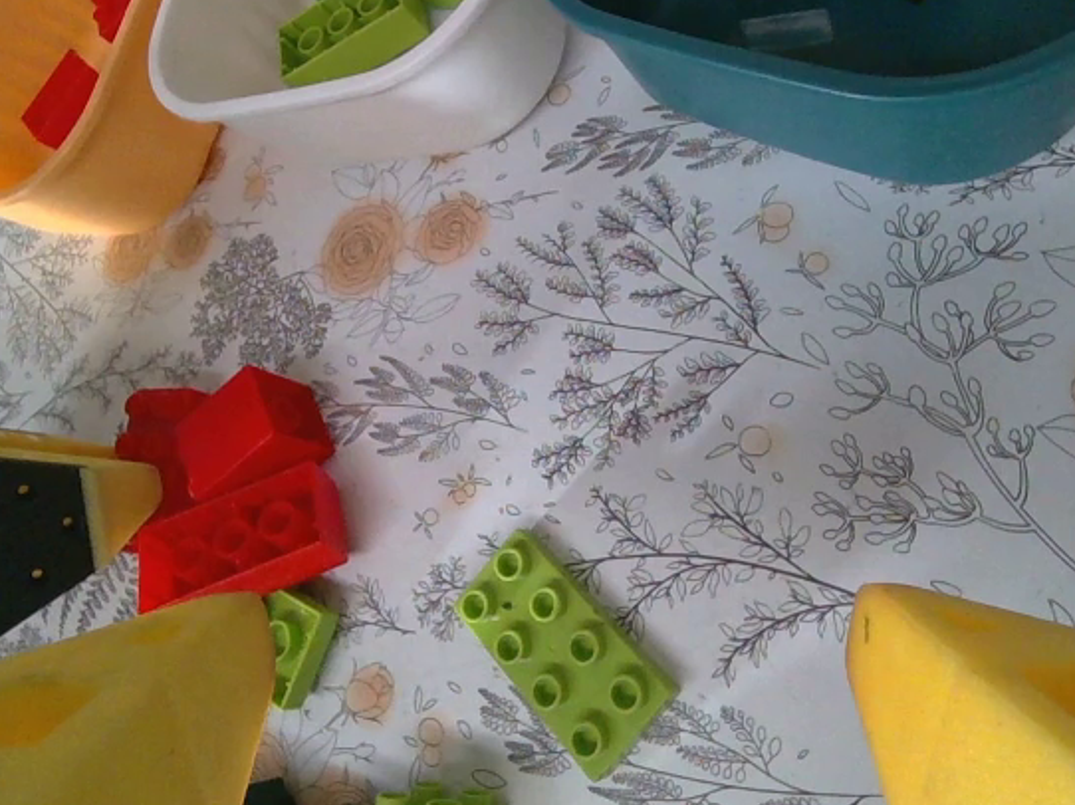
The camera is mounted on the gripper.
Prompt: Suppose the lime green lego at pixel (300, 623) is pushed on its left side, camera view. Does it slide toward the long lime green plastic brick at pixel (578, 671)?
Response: yes

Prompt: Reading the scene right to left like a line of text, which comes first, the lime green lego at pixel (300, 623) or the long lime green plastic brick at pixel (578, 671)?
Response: the long lime green plastic brick

